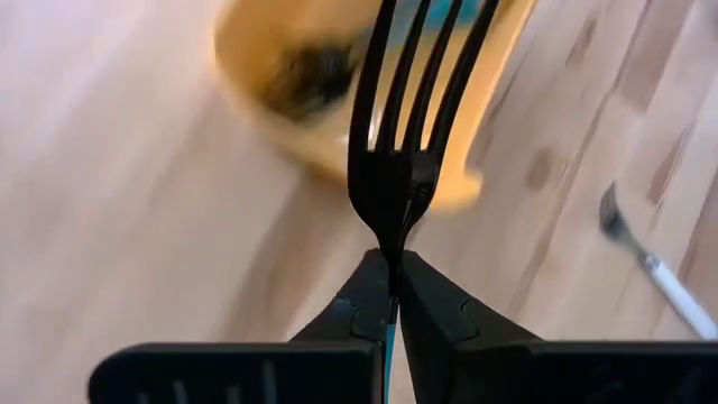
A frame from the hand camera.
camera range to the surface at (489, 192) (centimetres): 26.2
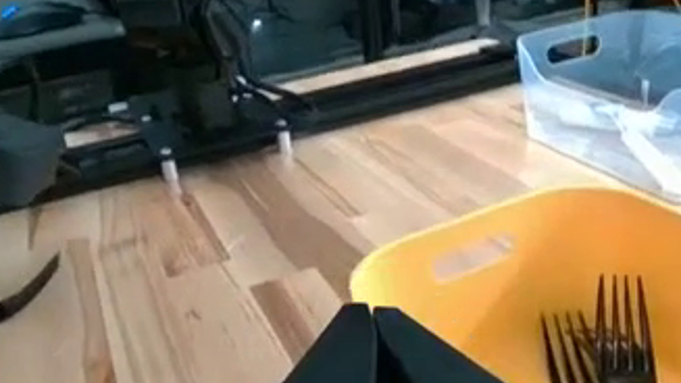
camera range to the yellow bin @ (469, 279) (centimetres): 31.1
